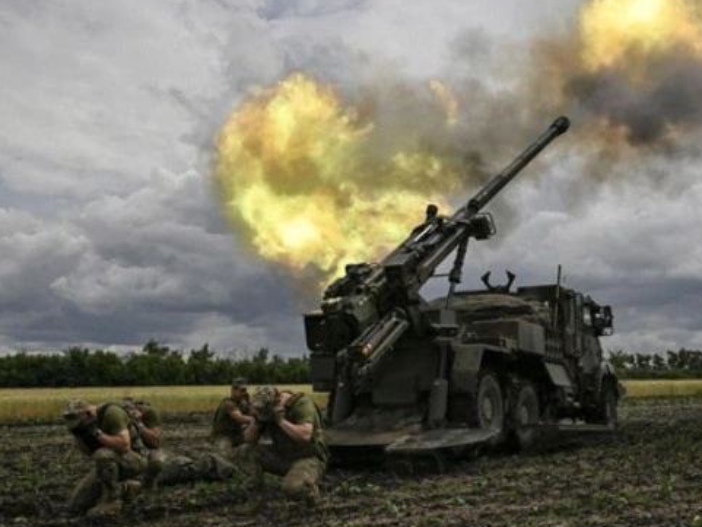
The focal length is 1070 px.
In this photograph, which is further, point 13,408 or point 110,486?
point 13,408

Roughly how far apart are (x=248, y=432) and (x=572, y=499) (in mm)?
3588

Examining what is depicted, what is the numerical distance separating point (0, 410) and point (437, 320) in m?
21.3

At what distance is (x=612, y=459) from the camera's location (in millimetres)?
16268

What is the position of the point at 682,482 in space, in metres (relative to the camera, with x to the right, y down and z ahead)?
(3.98, 2.63, 12.98)

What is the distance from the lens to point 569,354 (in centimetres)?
2005

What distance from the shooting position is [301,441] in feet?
38.2

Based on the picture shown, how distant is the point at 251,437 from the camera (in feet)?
38.7

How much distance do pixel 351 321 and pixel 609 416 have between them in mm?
9385

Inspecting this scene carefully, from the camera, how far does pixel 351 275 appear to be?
15688 mm

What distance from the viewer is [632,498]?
11571 mm

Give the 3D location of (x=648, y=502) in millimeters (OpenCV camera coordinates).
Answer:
(3099, 2494, 11245)

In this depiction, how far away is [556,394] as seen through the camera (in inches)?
754

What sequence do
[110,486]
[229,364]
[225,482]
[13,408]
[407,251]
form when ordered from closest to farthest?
[110,486]
[225,482]
[407,251]
[13,408]
[229,364]

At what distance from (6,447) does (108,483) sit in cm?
966

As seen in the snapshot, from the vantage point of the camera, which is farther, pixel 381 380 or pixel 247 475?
pixel 381 380

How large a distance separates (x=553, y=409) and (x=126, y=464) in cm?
1010

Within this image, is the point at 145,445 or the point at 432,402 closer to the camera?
the point at 145,445

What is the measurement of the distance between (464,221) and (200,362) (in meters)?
52.2

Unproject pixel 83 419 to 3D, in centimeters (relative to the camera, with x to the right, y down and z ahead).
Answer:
(-272, 159, 1081)

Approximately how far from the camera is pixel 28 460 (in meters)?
17.0

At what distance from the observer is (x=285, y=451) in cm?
1199

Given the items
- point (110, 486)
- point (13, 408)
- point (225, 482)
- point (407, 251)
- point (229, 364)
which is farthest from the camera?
point (229, 364)
